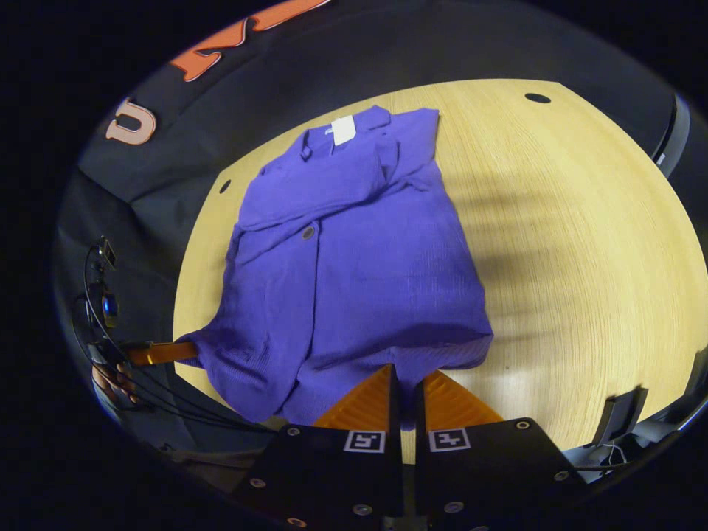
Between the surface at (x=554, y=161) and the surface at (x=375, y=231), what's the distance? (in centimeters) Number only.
26.1
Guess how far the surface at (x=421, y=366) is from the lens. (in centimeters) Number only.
12.6
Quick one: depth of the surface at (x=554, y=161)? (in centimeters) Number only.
19.7
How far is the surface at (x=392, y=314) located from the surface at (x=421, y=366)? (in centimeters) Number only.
9.1
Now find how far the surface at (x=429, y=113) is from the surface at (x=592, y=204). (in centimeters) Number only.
30.8
